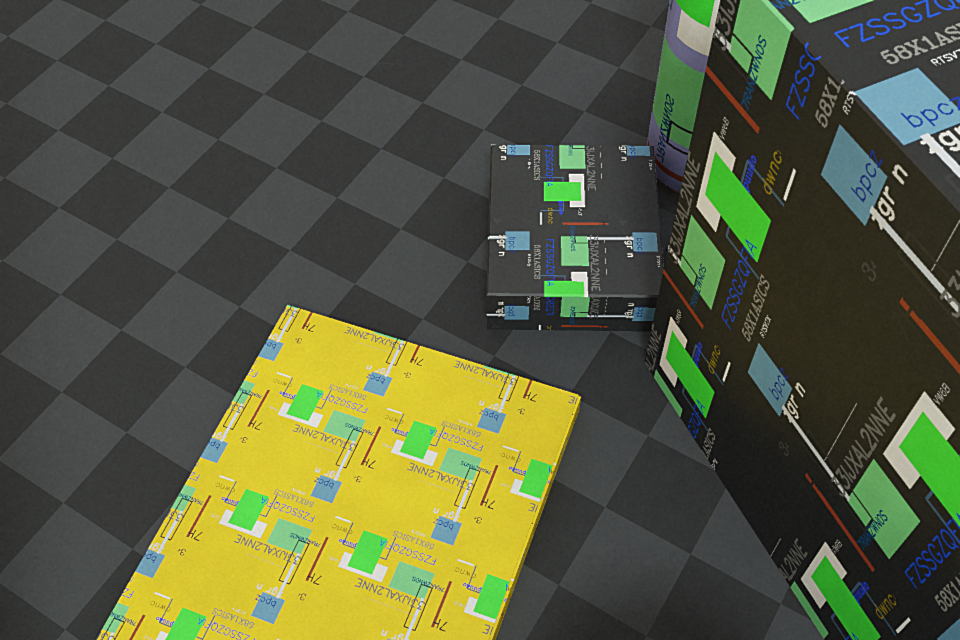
From the lens, the box at (573, 238) is about 46 cm away.
Along the camera's viewing axis, pixel (666, 382) is 44 cm out.
The camera sees pixel (231, 624) at a depth of 38 cm.
Of pixel (88, 291) and pixel (724, 343), the camera is closer to pixel (724, 343).
Measured from the camera, pixel (610, 421) is 44 cm away.
